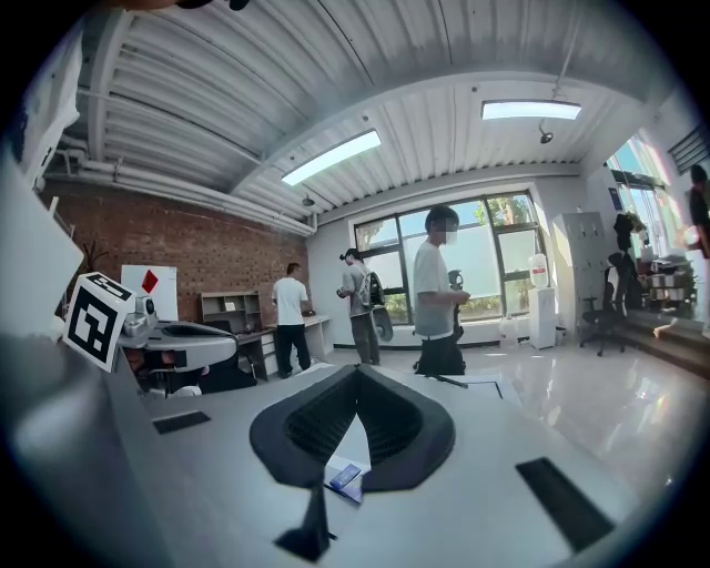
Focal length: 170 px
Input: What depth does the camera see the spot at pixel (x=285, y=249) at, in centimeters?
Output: 318 cm
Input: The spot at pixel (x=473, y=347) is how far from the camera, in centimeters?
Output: 235 cm
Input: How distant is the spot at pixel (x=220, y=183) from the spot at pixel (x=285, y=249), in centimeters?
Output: 165 cm
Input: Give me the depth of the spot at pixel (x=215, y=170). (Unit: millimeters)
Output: 1586 mm
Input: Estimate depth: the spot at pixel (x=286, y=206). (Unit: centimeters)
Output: 295 cm
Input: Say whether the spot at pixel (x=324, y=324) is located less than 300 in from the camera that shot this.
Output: yes
